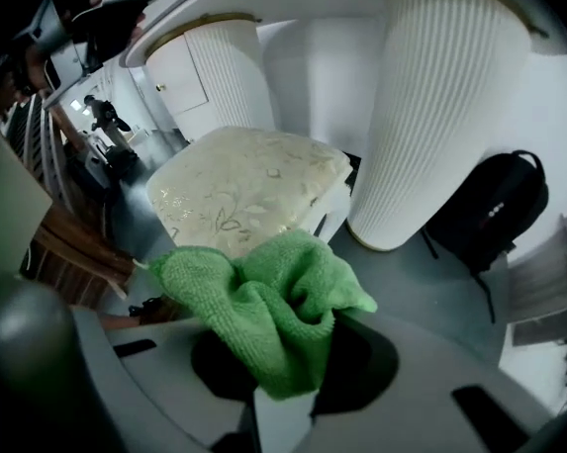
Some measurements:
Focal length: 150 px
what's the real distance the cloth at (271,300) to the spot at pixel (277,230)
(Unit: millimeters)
Straight line: 74 mm.
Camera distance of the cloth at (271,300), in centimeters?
Roughly 7.9 cm from the viewpoint.
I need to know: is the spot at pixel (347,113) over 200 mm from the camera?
yes
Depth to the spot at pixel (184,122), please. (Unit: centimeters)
Somewhere near 42.5 cm.
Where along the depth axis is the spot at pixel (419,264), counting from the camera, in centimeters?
I'd estimate 44.9 cm.
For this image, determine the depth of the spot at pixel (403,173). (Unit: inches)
Depth: 10.3 in.
